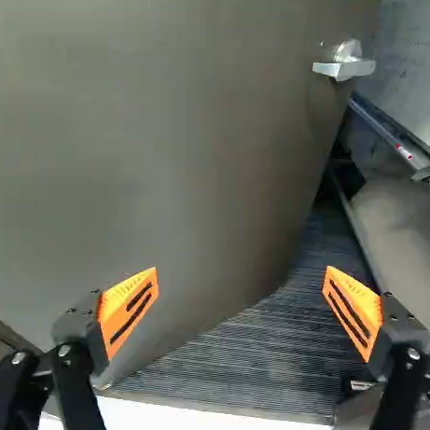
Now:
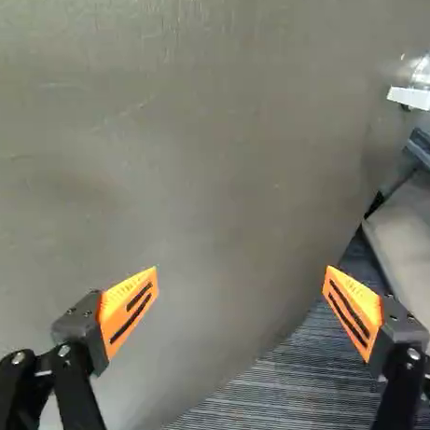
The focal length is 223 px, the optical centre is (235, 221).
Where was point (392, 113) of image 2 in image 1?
[323, 84]
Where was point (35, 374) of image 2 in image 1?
on the gripper
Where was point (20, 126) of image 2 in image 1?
[96, 73]
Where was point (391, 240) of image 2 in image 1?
[368, 216]
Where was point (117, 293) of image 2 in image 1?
on the gripper
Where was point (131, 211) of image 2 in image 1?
[148, 135]
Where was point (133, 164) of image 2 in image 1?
[151, 103]
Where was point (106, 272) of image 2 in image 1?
[131, 179]
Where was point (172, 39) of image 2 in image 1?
[173, 31]
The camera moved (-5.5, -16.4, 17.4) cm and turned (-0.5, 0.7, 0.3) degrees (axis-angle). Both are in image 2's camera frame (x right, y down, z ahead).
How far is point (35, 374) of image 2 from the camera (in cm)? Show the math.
In image 1: it moves with the camera, so can't triangulate
Depth by eye ≈ 9.9 cm
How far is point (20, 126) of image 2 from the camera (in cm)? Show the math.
In image 1: (96, 73)
Lens distortion: too large to triangulate
Depth by eye ≈ 17.6 cm
